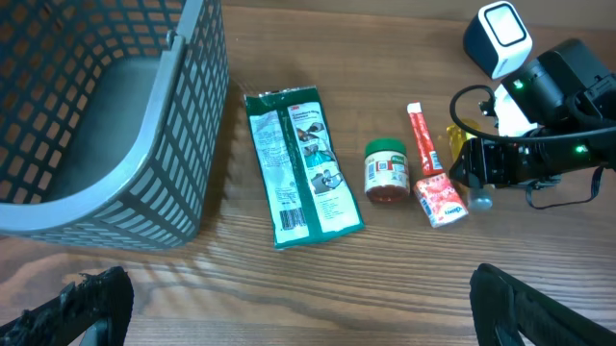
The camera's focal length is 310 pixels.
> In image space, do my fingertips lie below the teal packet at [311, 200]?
yes
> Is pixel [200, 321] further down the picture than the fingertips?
yes
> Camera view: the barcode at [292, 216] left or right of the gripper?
left
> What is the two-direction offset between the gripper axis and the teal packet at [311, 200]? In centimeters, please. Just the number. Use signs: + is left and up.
(-0.4, -18.0)
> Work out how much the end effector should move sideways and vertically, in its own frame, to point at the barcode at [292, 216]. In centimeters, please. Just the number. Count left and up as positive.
(2.6, -19.5)
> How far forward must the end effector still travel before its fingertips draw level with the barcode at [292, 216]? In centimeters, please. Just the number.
32.6
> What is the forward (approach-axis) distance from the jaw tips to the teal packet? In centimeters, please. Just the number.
34.9
